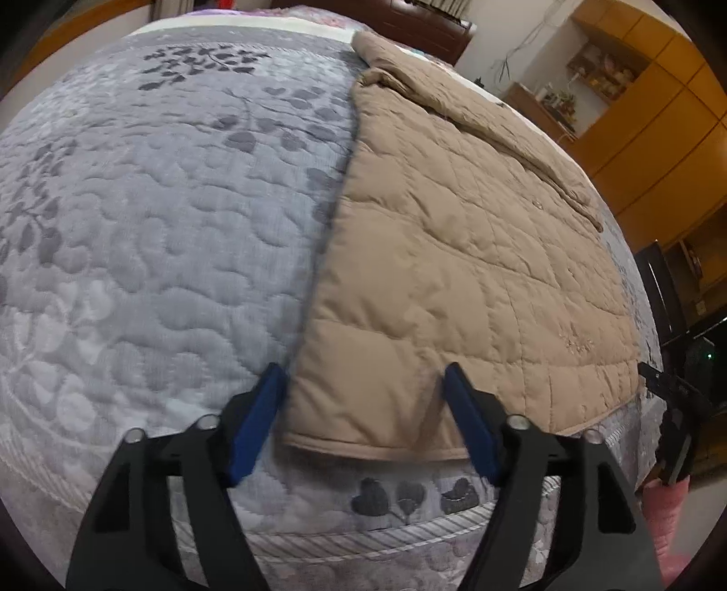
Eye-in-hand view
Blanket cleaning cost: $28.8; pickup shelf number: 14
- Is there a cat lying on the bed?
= No, there is no cat on the bed.
- What is the distance between the camera and the spot at (x=386, y=322), in m?
= 0.138
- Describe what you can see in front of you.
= A tan quilted cover lies spread over a gray bedspread on a bed, with my gripper's fingers in the foreground and wooden cabinets in the background.
- Does the spot at (x=397, y=178) appear closer to the camera than the bed @ (x=136, y=227) in this picture?
= No.
- I want to know how far the point @ (x=455, y=255) is from the camera. (in m)
= 0.171
- If I'm looking through this camera, how far away is the spot at (x=331, y=413), in m?
= 0.114
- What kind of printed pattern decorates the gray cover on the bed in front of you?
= Dark leaves on stems
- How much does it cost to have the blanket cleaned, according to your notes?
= Cleaning the blanket costs $28.8.
